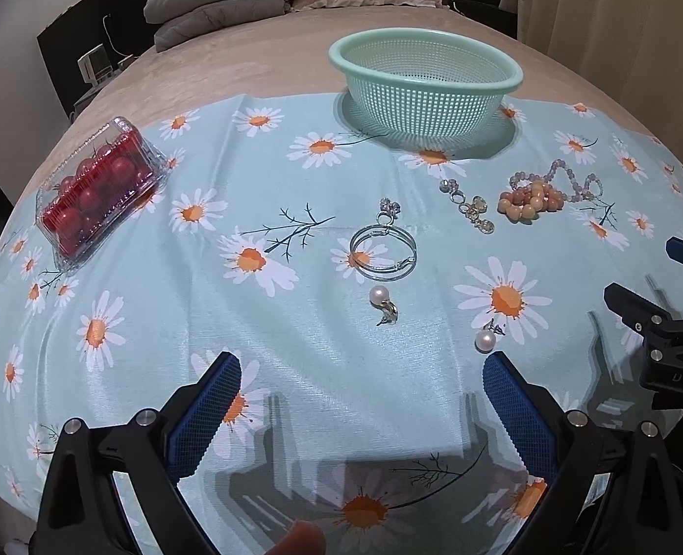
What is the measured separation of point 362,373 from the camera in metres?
0.159

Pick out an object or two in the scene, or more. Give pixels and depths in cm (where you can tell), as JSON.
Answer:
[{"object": "cloth", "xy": [263, 343], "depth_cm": 16.9}, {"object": "orange bead bracelet", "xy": [530, 201]}, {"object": "crystal earring", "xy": [469, 203], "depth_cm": 22.5}, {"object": "mint green mesh basket", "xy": [425, 86]}]

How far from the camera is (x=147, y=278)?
19.8cm

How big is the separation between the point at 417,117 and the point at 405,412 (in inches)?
9.30

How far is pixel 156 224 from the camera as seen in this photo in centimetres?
23.0

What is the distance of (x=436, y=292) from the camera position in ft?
0.600

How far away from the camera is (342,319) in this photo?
0.583 ft

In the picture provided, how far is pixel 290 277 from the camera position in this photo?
0.639 ft

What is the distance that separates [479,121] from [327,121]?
0.159m

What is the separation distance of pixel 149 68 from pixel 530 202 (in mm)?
1082

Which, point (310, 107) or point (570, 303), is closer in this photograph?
point (570, 303)

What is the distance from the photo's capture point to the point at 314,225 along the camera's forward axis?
0.218m

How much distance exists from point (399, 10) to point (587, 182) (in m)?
1.048

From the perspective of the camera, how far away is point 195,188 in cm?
24.6

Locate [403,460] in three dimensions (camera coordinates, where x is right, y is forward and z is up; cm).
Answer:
(3.1, 13.5, -9.6)

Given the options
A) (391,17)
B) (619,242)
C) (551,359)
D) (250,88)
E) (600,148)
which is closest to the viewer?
(551,359)

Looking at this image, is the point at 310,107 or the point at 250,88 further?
the point at 250,88

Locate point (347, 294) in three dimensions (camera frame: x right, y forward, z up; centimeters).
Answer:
(0.4, 18.7, -1.0)
